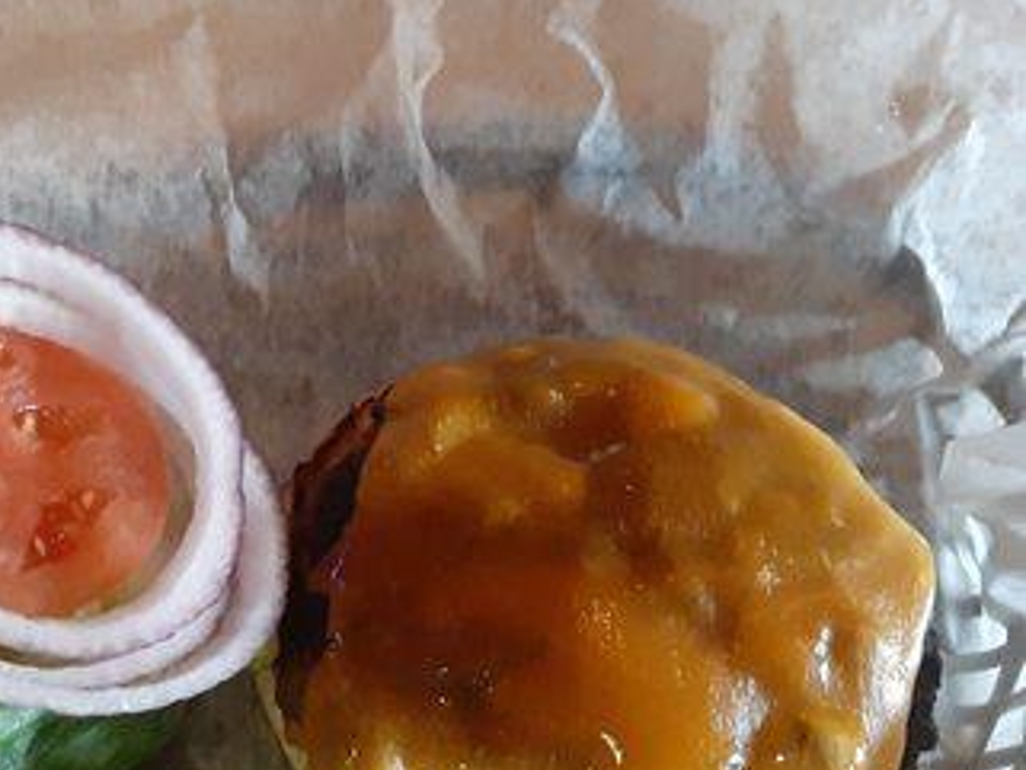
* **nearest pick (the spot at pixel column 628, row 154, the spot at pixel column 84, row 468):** The spot at pixel column 84, row 468
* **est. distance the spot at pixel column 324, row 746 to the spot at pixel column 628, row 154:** 146 millimeters
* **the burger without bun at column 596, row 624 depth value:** 545 millimeters
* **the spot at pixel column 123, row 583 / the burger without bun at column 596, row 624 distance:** 79 millimeters
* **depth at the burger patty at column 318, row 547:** 578 millimeters
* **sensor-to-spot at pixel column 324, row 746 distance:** 560 millimeters
